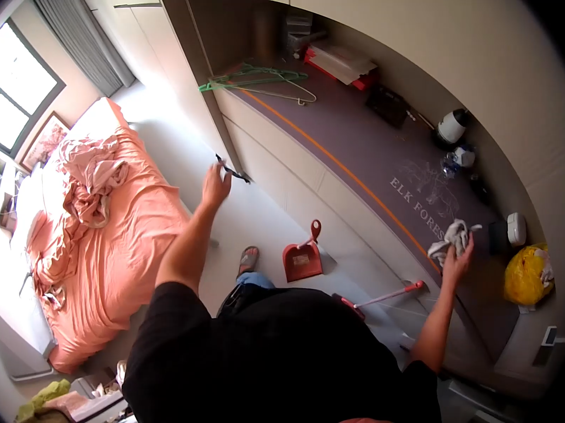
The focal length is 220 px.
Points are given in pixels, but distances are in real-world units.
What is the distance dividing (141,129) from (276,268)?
71.38 inches

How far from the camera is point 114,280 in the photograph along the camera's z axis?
0.900 m

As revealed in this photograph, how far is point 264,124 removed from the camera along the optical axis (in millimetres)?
673

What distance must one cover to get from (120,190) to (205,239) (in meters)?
0.968

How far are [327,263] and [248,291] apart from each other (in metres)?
0.935

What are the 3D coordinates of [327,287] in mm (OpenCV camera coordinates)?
(307, 505, 1363)

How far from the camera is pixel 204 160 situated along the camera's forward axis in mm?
1658

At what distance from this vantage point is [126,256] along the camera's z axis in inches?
37.37

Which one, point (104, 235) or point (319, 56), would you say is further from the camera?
point (104, 235)

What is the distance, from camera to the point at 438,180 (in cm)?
57.8

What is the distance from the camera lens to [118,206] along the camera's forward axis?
3.318 feet

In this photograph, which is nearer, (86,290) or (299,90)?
(299,90)

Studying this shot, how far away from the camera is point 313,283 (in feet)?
4.500

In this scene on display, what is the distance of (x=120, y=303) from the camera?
86.9cm

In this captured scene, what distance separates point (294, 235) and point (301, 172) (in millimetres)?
1062

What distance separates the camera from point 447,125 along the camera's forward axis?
0.519 meters

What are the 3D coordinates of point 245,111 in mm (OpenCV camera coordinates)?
(-122, -348, 687)

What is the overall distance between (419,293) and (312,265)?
835 millimetres

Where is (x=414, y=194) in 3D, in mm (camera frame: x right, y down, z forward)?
(397, -52, 563)

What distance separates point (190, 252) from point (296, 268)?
40.60 inches
